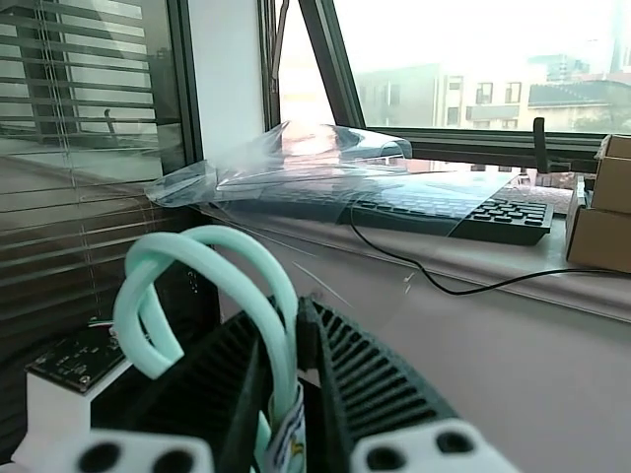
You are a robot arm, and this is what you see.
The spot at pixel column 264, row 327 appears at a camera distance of 0.118 meters.
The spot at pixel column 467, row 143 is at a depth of 0.910 meters.
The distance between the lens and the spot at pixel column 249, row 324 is 0.121 meters.
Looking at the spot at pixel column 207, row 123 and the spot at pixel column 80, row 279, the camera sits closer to the spot at pixel column 80, row 279.
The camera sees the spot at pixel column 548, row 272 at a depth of 0.458 meters.
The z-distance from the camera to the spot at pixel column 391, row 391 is 0.094 meters.
